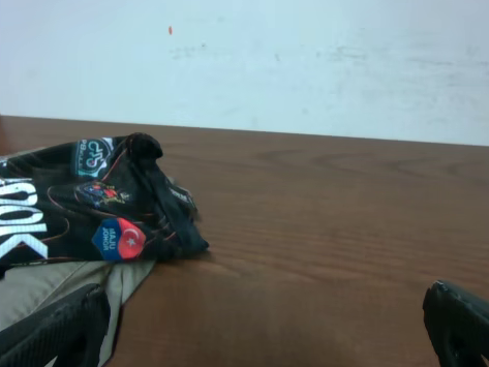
> How wide is the label at pixel 119,238 where the fingers would close on it?
1.5 inches
